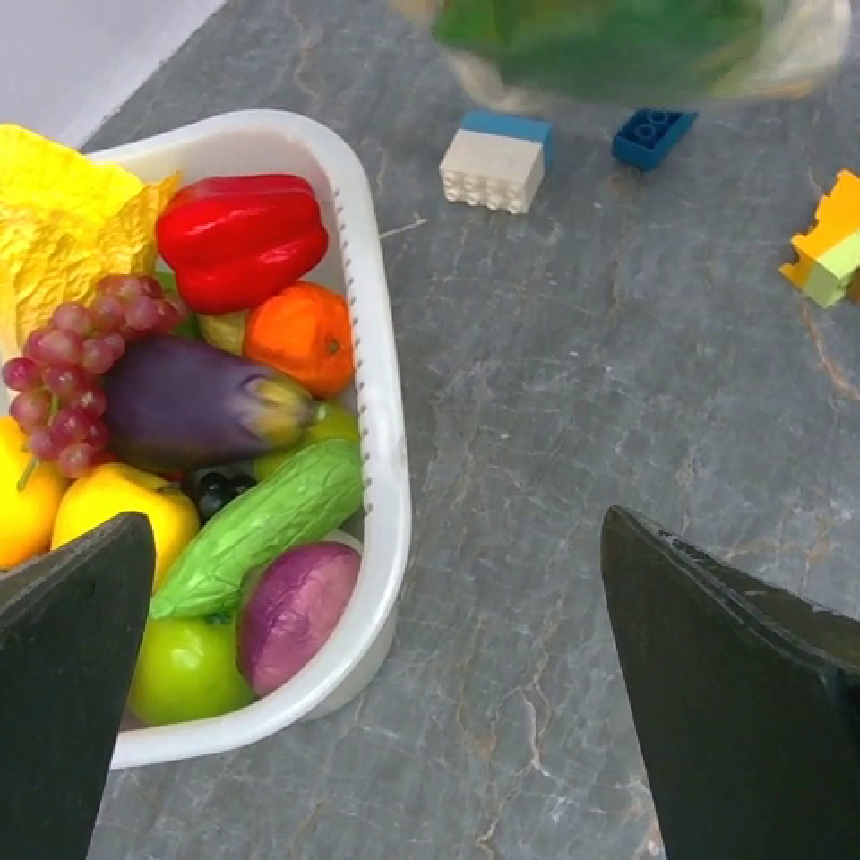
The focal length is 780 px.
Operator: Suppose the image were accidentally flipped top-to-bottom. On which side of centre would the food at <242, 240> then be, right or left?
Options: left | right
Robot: left
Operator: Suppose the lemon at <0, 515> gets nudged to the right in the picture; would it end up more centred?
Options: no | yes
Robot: yes
